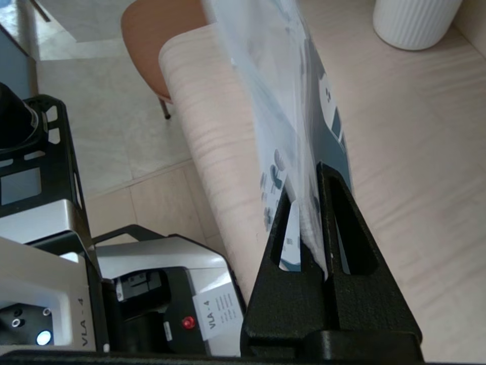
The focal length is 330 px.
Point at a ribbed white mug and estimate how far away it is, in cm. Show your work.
Position in the image: (412, 22)
Opposite edges: (373, 25), (449, 25)
Apparent span = 449 - 373 = 76 px
Physical span ~ 8.5 cm
Distance from the camera = focal length * physical span / apparent span = 330 * 8.5 / 76 = 36.9 cm
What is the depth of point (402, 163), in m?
0.32
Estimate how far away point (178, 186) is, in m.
1.19
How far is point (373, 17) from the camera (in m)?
0.40
